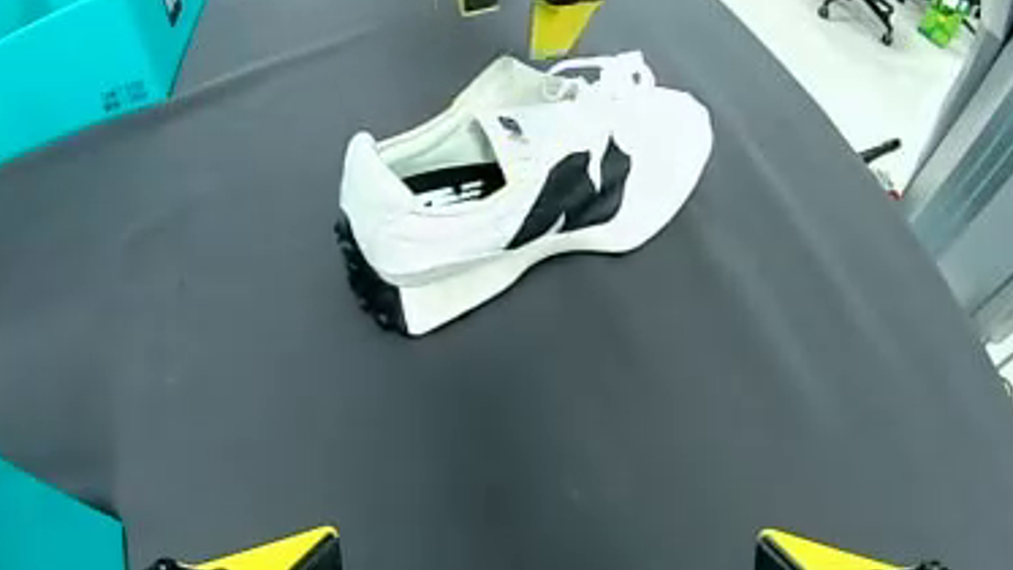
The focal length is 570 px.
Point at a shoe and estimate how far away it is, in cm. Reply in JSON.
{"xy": [577, 158], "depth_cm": 32.8}
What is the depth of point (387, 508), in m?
0.29
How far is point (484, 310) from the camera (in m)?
0.36
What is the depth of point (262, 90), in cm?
45.3
